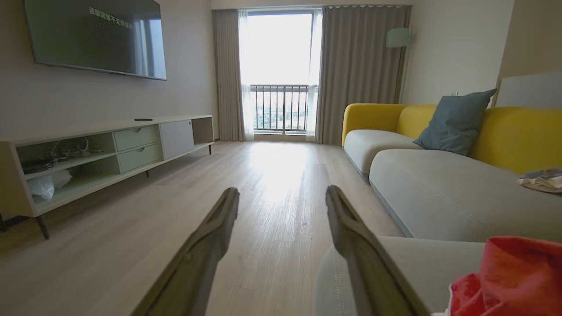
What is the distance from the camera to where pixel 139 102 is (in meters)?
1.947

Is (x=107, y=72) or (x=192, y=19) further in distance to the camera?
(x=192, y=19)

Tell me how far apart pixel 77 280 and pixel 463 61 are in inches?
112.43

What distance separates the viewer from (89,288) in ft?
2.477

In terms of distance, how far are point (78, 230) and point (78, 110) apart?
2.720ft

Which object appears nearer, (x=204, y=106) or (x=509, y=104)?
(x=509, y=104)

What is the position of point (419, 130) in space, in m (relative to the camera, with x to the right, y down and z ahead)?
(1.225, -0.240, 1.887)

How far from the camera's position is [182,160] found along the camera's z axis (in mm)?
2404

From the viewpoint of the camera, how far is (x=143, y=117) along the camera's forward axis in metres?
2.007

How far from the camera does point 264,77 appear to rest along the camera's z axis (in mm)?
3427

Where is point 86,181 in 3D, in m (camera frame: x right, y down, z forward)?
(-1.175, 0.146, 1.294)

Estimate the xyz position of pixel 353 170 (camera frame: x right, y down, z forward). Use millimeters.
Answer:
(691, 127, 2052)

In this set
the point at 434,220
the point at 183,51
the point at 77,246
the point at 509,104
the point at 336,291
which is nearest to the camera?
the point at 336,291

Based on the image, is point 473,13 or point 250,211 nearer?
point 250,211

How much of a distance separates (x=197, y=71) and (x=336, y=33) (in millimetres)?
1973

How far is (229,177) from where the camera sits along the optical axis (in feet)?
6.221

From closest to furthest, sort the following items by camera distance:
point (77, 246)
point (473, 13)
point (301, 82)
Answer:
point (77, 246), point (473, 13), point (301, 82)

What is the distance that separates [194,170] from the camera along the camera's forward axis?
2.065 metres

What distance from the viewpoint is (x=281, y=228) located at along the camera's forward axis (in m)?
1.146

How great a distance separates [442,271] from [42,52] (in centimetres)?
194.7

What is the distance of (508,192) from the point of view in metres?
0.706

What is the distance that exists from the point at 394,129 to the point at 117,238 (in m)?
2.597

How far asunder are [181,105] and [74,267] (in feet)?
6.709
